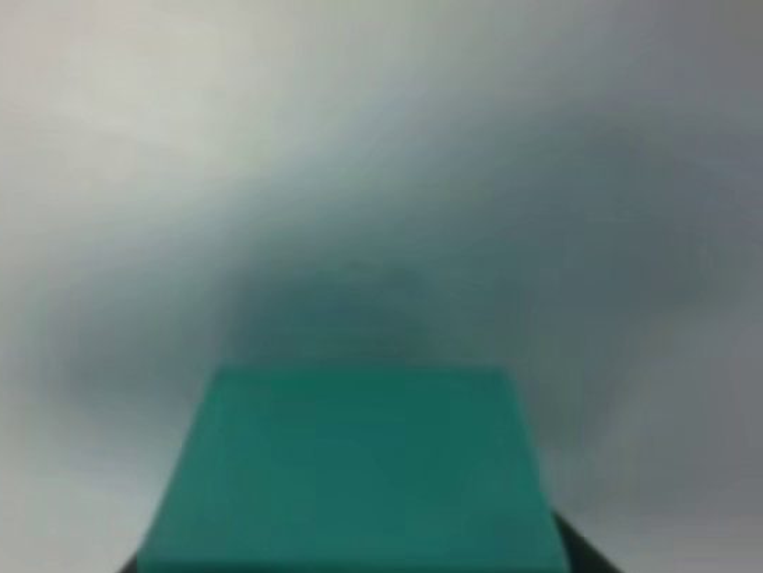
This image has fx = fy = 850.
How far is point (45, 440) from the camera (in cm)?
13.1
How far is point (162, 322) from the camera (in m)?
0.122
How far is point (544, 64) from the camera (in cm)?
10.4
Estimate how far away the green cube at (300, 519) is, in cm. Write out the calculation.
Actual size ~ 4.3 cm
Edges: (157, 519), (551, 519)
Apparent size = 551 - 157 = 394 px
Distance = focal length * actual size / apparent size = 850 * 4.3 / 394 = 9.3 cm
